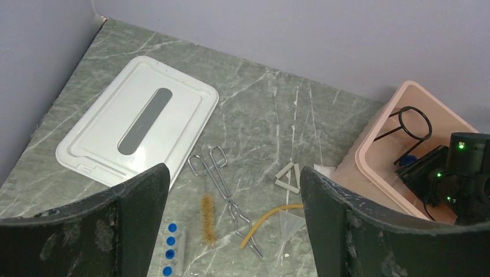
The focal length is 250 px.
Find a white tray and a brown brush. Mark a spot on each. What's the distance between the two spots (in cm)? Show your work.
White tray: at (137, 131), depth ≈ 49.4 cm
Brown brush: at (206, 200), depth ≈ 48.0 cm
Gap across the image ≈ 19.4 cm
Depth gap = 49.4 - 48.0 = 1.4 cm
Total distance = √(gap across the image² + depth gap²) = √(19.4² + 1.4²) = 19.5 cm
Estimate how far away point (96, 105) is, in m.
0.496
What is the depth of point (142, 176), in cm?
11.6
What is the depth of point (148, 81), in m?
0.546
